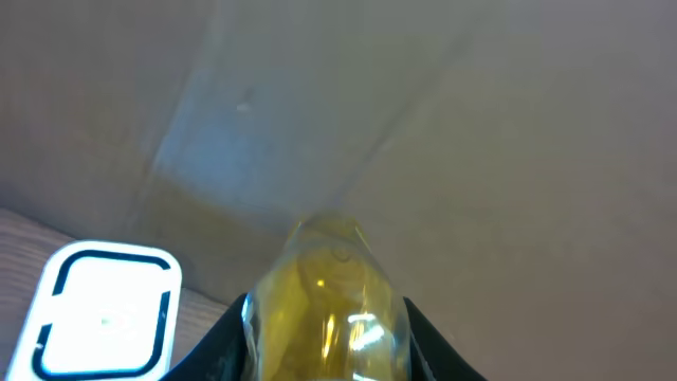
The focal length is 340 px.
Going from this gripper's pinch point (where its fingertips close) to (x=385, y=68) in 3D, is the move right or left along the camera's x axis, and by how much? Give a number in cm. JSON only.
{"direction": "right", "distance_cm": 3.3}

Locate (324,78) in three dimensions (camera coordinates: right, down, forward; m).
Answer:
(-0.008, -0.075, 0.233)

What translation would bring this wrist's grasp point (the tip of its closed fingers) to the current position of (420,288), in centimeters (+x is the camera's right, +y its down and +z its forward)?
(8.2, 6.1, 23.4)

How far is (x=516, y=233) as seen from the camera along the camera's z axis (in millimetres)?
284

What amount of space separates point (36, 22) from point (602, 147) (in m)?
0.40

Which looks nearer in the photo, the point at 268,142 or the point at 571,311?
the point at 268,142

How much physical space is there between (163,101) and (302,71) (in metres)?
0.11

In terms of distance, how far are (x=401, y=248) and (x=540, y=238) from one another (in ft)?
0.38

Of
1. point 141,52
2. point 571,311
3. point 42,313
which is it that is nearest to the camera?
point 42,313

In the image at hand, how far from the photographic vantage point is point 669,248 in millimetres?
276

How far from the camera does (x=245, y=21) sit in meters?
0.22

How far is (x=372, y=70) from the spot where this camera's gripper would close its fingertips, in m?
0.17

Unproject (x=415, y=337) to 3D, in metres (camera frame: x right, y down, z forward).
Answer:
(0.016, 0.030, 0.070)

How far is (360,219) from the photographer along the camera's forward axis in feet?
0.96

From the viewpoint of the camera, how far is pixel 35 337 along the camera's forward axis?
0.20 m

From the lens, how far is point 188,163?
28.0 cm

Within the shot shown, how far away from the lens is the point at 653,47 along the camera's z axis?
0.667ft

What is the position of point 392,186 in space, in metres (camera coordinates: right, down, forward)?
(0.046, -0.002, 0.272)

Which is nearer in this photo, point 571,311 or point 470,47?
point 470,47

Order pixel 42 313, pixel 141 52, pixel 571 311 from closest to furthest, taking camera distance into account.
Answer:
pixel 42 313 < pixel 141 52 < pixel 571 311

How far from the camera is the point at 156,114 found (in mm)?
261

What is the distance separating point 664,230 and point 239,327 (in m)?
0.34

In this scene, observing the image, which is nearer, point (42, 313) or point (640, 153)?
point (42, 313)

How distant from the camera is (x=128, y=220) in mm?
318

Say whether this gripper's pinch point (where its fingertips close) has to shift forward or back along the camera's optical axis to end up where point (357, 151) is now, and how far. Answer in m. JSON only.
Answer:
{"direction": "forward", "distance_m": 0.164}

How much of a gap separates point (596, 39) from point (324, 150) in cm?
18.5

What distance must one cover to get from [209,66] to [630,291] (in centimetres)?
40.0
